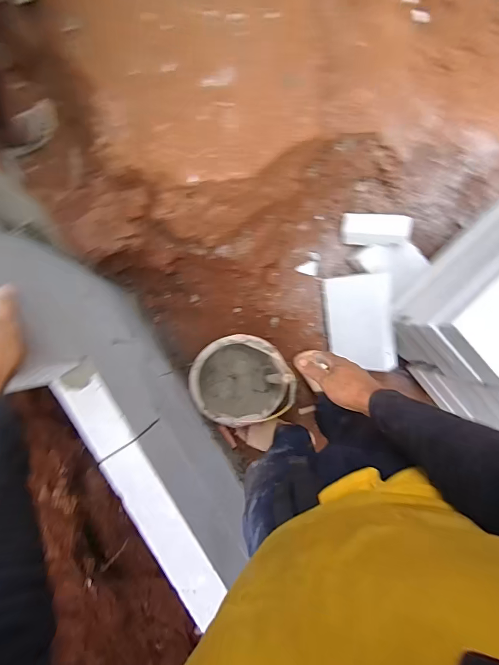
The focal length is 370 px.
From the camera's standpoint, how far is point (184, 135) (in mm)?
867

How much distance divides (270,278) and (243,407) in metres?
0.460

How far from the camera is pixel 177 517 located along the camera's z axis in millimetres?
648

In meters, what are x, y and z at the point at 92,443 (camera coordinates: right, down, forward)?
(-0.277, 0.197, 0.656)

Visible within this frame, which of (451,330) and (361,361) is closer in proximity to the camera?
(451,330)

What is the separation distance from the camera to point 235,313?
1291 mm

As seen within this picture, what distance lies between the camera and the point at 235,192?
0.890 metres

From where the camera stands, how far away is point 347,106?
0.995m

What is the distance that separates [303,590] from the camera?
25.4 centimetres

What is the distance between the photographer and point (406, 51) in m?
1.153

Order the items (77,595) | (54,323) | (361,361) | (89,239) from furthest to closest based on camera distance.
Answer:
(361,361), (89,239), (77,595), (54,323)

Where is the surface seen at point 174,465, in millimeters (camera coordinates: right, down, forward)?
(-157, 277, 775)

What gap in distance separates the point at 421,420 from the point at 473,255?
3.128 ft

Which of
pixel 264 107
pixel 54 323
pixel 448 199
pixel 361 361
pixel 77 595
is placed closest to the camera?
pixel 54 323

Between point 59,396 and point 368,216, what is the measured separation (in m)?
1.036

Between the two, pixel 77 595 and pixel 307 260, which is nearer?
pixel 77 595

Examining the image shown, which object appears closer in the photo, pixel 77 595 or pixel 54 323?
pixel 54 323

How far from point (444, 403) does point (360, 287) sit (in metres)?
0.496

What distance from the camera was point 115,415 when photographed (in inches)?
25.84

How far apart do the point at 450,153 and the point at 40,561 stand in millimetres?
1463

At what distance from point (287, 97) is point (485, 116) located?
85.9 centimetres

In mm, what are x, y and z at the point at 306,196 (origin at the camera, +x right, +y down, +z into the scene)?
(171, -406, 1109)

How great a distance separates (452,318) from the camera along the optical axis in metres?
0.874
